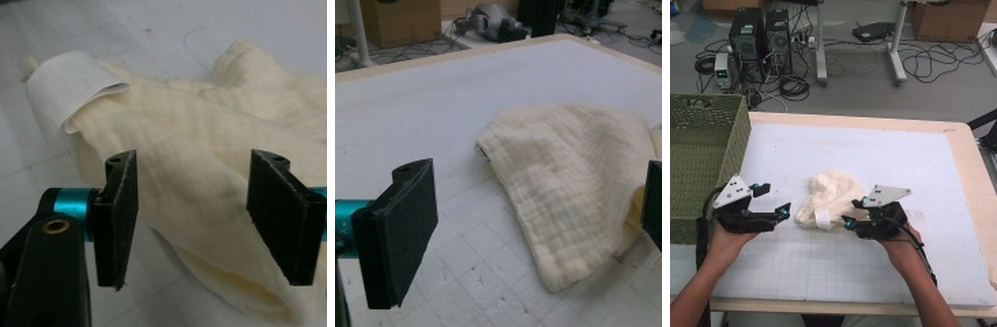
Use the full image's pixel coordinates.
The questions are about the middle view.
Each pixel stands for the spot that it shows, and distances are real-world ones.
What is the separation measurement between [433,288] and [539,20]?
4.648ft

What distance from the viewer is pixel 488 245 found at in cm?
19.3

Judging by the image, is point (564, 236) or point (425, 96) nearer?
point (564, 236)

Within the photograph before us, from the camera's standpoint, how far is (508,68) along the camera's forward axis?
0.432 meters

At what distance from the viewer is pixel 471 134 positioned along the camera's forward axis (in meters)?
0.292

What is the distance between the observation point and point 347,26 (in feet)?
6.476

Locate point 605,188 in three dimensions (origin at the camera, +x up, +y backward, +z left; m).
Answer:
(-0.017, -0.197, -0.072)

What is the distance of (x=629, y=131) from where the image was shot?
20.9 cm

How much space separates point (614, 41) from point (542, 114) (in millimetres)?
3129

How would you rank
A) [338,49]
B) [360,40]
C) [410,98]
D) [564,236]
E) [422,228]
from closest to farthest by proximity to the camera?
1. [422,228]
2. [564,236]
3. [410,98]
4. [360,40]
5. [338,49]

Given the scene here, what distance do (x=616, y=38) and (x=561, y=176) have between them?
3.323m

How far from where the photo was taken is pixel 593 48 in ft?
1.835

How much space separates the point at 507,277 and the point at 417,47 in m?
2.373

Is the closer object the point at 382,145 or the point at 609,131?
the point at 609,131

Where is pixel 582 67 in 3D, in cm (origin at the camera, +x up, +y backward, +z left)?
(15.4, -46.7, -13.4)

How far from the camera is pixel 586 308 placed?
0.165m

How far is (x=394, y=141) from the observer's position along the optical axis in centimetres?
27.2

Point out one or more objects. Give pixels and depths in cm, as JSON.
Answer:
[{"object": "cloth", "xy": [563, 177], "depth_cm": 21.4}]
